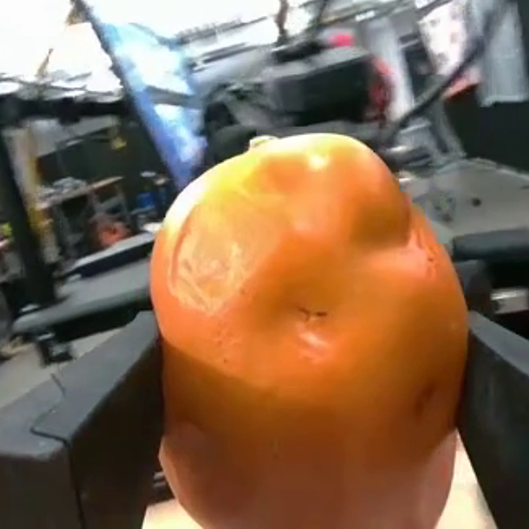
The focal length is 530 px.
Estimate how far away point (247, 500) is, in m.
0.09
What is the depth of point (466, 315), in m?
0.10
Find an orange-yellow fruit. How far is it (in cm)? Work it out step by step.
Position in the image: (309, 301)
Edge pixels: (161, 331), (466, 331)
Size in pixels = 466 − 161 = 305 px
Real size ≈ 5.3 cm
Distance from the camera = focal length × real size / size in pixels = 530 × 5.3 / 305 = 9.2 cm
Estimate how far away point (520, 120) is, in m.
4.26
